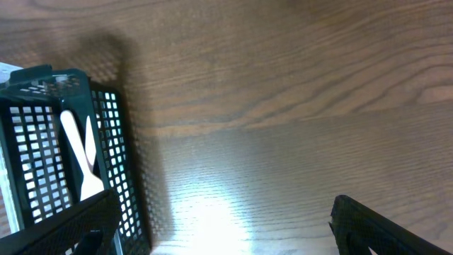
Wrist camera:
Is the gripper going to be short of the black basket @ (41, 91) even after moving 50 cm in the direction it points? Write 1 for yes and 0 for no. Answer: 0
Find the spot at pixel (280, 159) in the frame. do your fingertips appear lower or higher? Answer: Lower
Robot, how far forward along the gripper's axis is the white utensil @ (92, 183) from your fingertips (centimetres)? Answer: About 19.7 cm
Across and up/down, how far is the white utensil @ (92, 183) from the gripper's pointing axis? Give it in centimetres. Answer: Left 19.6 cm, then down 14.5 cm
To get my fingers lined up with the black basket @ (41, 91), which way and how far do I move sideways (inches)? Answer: Left 9.5 in
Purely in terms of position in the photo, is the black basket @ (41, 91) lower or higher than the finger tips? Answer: Higher
